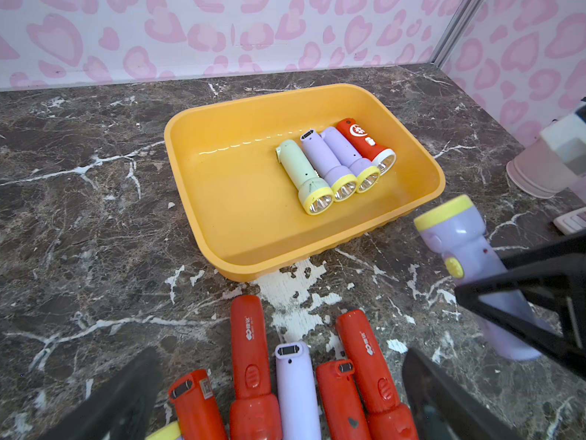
(1) which one closer to camera, pixel 415,384 or pixel 308,148? Tell me briefly.
Solution: Looks like pixel 415,384.
(2) Distance from camera to pixel 259,283: does it exceed 70cm? Write 1 for yes and 0 for no.
Solution: 0
(3) What distance separates pixel 320,42 from the camera? Report lengths in cm. Round it. Tell me briefly.
Solution: About 58cm from the camera.
(4) Estimate the camera's range to pixel 273,67. Report lengths in cm. Round it. Tell me briefly.
Solution: It's about 59cm away.
